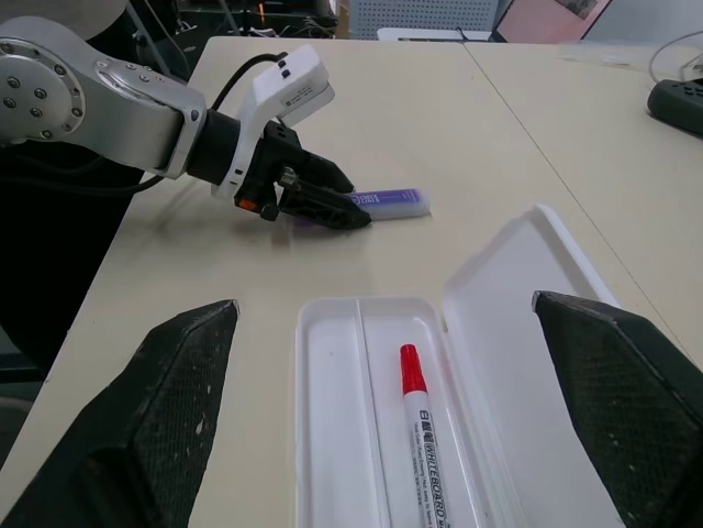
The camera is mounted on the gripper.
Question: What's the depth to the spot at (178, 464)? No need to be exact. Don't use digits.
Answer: Sixty-seven millimetres

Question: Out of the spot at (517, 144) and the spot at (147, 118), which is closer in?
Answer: The spot at (147, 118)

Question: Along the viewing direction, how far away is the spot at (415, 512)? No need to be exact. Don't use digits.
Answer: Two hundred one millimetres

